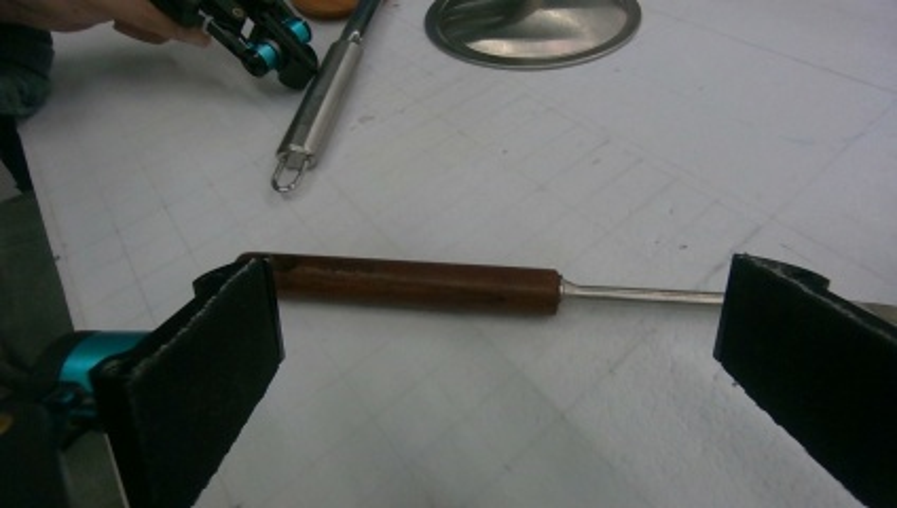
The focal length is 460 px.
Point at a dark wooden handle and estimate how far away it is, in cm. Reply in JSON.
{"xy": [441, 286], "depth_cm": 16.6}
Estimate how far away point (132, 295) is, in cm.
19.3
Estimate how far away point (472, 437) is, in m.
0.146
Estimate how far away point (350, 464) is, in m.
0.143
